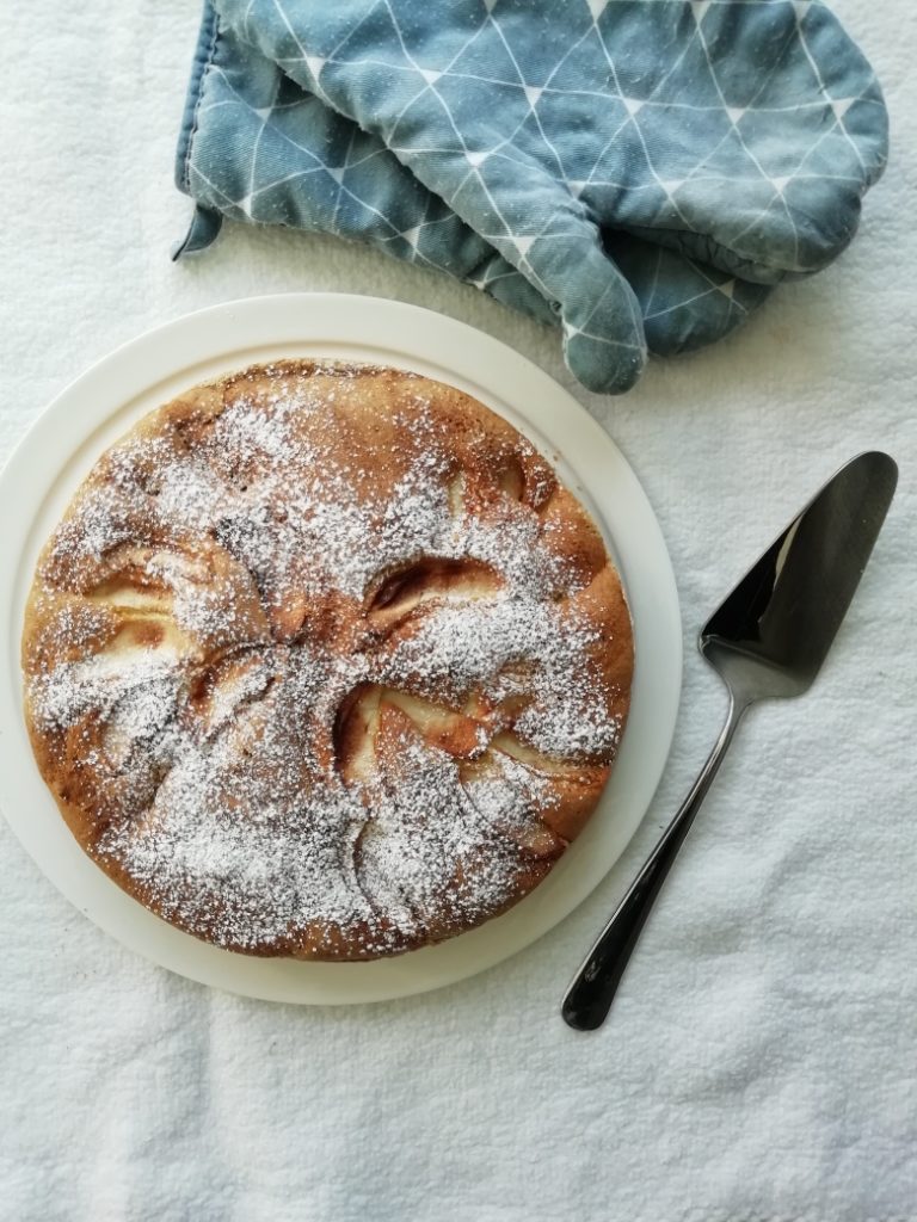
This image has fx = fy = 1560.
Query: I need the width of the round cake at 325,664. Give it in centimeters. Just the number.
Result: 23.0
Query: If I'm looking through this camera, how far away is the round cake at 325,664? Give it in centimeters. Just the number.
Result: 59.0
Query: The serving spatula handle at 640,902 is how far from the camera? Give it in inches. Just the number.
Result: 25.6
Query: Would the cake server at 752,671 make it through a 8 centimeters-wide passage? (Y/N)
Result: Y.
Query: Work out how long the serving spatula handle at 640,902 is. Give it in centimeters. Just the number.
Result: 15.2
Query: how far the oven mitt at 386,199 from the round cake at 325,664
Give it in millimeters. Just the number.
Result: 193
